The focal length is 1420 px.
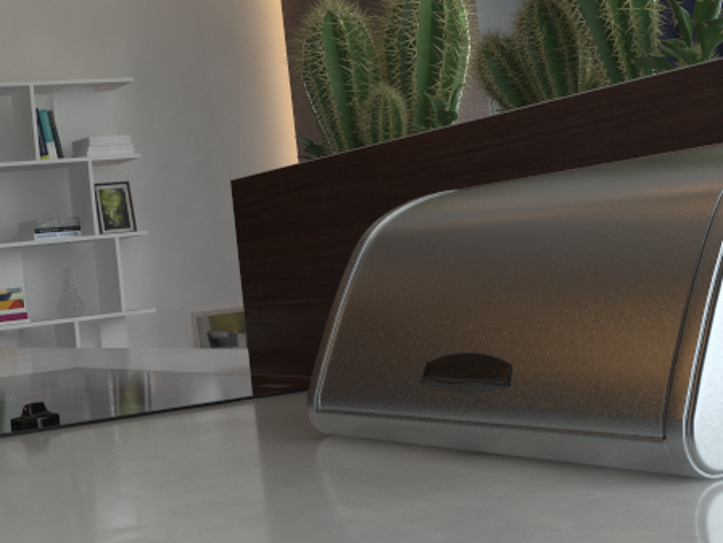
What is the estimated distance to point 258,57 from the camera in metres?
7.20

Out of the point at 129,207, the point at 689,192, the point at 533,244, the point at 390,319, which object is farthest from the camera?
the point at 129,207

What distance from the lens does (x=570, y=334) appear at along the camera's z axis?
689mm

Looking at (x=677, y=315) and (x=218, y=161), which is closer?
(x=677, y=315)

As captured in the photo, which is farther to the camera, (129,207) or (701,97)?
(129,207)

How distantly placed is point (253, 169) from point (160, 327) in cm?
94

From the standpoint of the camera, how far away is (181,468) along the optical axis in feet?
2.68

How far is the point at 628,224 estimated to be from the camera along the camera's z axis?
686 mm

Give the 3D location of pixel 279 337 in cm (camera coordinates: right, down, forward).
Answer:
(-8, 7, 143)

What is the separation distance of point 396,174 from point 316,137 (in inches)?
228

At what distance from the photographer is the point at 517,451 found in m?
0.72

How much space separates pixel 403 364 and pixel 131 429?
1.06 feet

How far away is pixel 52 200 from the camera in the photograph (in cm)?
663

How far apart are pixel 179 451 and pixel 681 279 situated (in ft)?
1.24

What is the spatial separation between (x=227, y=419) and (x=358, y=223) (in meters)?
0.28

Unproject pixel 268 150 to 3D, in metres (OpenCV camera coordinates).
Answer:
(-0.48, -0.61, 7.21)

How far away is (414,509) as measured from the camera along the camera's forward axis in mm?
612

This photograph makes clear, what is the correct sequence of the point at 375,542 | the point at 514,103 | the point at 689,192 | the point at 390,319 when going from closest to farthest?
1. the point at 375,542
2. the point at 689,192
3. the point at 390,319
4. the point at 514,103

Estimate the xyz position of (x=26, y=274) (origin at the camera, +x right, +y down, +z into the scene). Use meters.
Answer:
(-1.56, 0.02, 6.56)

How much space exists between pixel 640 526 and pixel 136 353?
171 centimetres

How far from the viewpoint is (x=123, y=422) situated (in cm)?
112

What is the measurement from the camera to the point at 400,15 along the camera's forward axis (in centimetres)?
137

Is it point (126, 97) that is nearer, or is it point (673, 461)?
point (673, 461)
